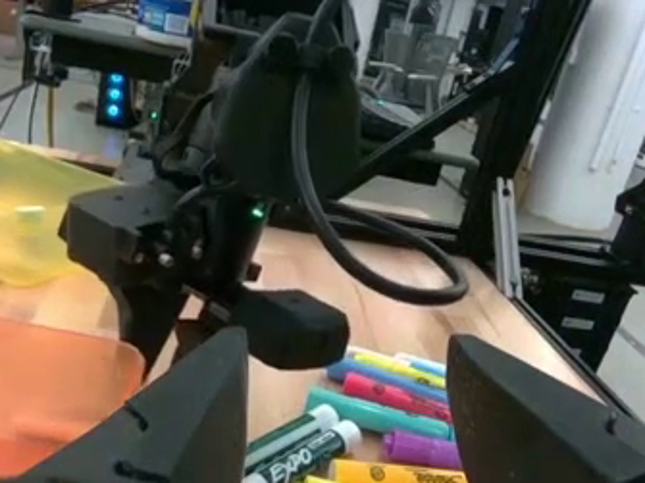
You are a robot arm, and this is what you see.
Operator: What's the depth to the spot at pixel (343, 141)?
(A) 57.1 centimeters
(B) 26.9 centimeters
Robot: B
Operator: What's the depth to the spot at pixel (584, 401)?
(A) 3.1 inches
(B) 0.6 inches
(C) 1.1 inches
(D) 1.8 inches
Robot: A
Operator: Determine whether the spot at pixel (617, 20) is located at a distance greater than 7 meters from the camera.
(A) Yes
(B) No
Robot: B
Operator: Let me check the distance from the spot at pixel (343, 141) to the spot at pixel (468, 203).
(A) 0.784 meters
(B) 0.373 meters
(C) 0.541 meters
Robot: C
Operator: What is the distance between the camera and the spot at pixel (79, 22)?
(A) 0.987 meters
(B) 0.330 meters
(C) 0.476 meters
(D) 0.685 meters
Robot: A
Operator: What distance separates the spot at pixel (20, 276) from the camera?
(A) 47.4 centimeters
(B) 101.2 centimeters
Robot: A
